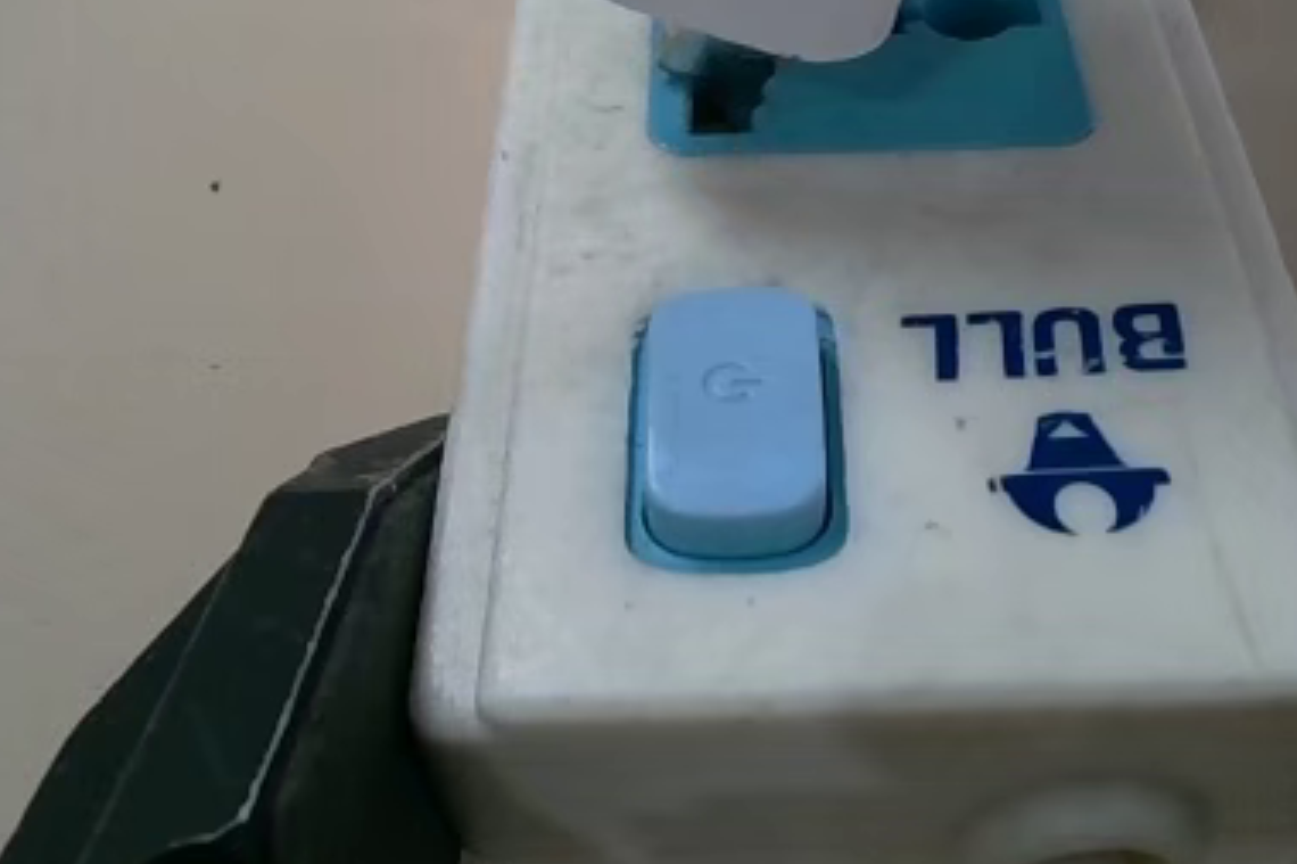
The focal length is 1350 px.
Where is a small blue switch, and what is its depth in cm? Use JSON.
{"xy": [732, 373], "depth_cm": 8.1}
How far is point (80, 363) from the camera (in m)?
0.129
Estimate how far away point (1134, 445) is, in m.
0.080
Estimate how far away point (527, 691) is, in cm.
7.1
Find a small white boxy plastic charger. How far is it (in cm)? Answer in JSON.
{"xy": [906, 544], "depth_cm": 7.6}
